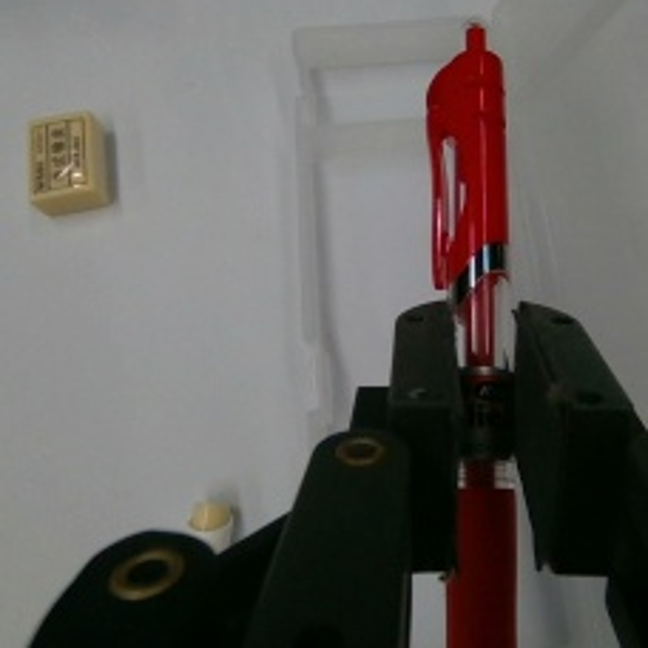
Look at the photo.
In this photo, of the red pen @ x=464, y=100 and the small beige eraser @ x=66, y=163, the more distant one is the small beige eraser.
